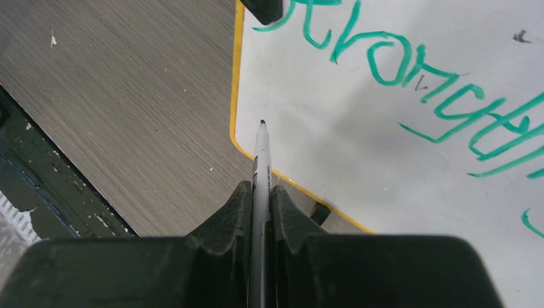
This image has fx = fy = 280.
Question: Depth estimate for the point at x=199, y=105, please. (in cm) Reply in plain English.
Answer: The point at x=199, y=105 sits about 31.4 cm away.

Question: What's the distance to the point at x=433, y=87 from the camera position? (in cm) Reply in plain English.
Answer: Close to 12.8 cm.

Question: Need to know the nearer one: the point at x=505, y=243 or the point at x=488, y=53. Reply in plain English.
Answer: The point at x=488, y=53 sits closer.

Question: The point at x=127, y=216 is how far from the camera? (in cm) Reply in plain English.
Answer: That's 34.1 cm.

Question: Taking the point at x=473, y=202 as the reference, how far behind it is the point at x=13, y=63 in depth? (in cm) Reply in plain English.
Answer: Something like 20.4 cm.

